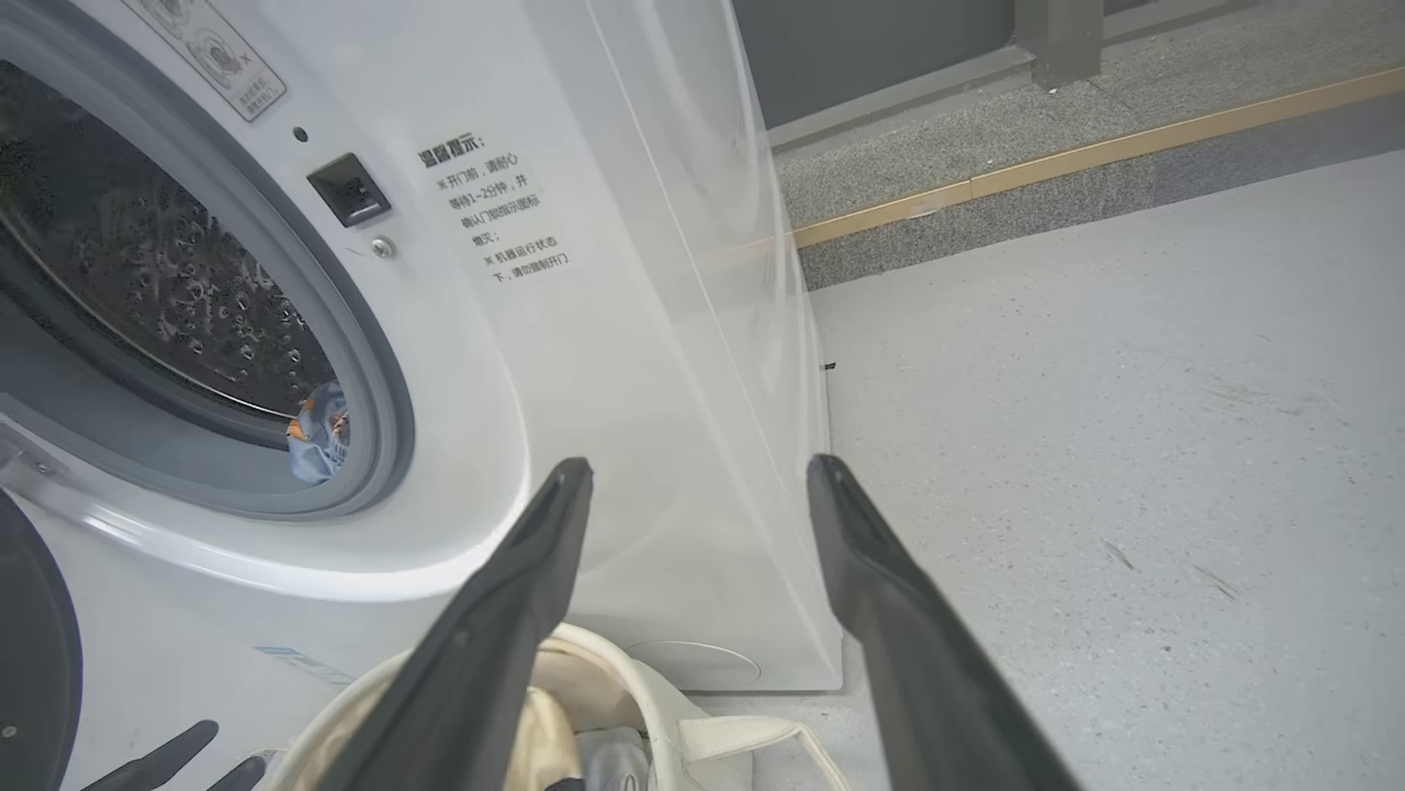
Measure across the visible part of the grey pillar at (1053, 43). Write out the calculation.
Physical span ~ 12.6 cm
Edge pixels: (1019, 43), (1101, 43)
Span in pixels = 1101 - 1019 = 82 px
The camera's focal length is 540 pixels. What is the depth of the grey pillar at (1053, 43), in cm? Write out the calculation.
Distance = focal length * physical span / span in pixels = 540 * 12.6 / 82 = 83.0 cm
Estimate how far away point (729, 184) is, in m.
0.35
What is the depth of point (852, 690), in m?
0.47
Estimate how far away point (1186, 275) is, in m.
0.68
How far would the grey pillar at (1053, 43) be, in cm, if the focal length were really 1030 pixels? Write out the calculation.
Distance = focal length * physical span / span in pixels = 1030 * 12.6 / 82 = 158.3 cm
